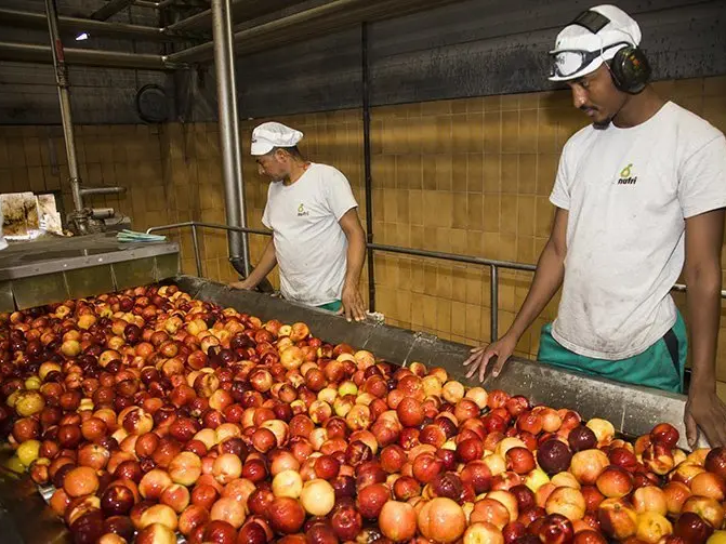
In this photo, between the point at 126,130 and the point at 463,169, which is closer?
the point at 463,169

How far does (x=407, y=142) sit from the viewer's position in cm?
571

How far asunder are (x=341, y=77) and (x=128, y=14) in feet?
12.4

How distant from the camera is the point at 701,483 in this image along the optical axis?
152cm

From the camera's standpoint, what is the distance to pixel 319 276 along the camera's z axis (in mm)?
3586

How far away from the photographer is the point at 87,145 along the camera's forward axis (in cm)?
767

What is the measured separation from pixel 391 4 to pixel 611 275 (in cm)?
314

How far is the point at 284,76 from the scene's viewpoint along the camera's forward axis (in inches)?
277

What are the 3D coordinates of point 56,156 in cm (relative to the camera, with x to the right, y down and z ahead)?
(-421, -159, 737)

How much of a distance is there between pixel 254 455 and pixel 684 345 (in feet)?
5.74

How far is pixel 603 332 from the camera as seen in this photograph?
2.13m

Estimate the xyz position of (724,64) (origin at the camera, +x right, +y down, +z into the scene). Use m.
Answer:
(2.48, -1.42, 3.54)

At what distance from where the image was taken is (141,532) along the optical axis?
5.10 feet

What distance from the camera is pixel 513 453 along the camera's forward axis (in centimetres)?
176

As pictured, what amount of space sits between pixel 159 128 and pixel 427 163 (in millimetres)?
4965

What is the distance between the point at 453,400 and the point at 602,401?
1.92 ft

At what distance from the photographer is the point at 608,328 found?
6.92 feet

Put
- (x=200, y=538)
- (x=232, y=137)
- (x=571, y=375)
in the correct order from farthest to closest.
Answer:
(x=232, y=137)
(x=571, y=375)
(x=200, y=538)

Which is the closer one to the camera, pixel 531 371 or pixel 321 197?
pixel 531 371

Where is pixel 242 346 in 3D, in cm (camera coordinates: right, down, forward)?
(-64, 40, 284)

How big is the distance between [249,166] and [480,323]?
435 centimetres

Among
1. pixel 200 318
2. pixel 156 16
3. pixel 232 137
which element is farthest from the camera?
pixel 156 16
